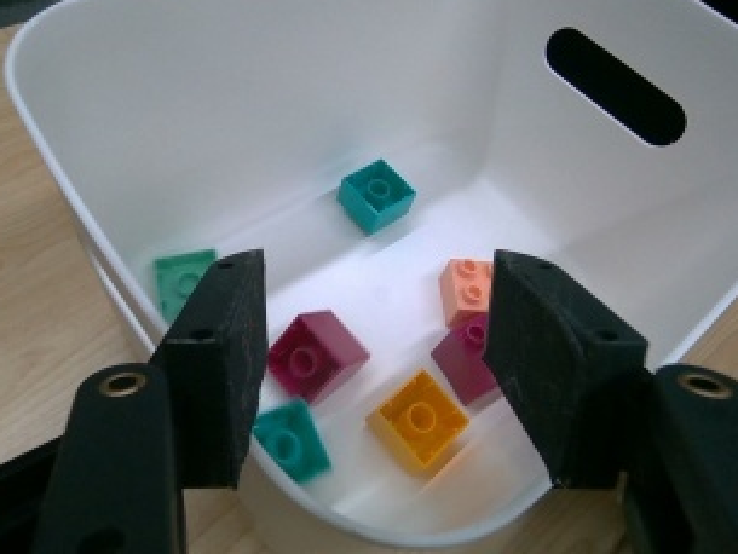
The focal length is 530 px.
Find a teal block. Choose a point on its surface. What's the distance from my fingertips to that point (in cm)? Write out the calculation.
Where the fingertips would meet: at (371, 299), depth ≈ 11.4 cm
Teal block: at (286, 426), depth ≈ 22.0 cm
Ahead = object depth - fingertip depth = 22.0 - 11.4 = 10.6 cm
Right of the fingertips ≈ -2.7 cm
Down from the fingertips ≈ 6.1 cm
Straight-line distance = √(ahead² + right² + down²) = √(10.6² + (-2.7)² + 6.1²) = 12.5 cm
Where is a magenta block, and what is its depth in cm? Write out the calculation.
Pixel: (318, 354)
Edges: (283, 387), (342, 327)
Apparent span = √((342 - 283)² + (387 - 327)²) = 84 px
Actual span ≈ 3.8 cm
Depth = focal length × actual span / apparent span = 530 × 3.8 / 84 = 24.0 cm
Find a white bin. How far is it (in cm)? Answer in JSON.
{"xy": [214, 88], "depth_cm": 21.5}
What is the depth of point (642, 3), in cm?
23.5
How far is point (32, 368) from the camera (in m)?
0.240
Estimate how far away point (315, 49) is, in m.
0.238
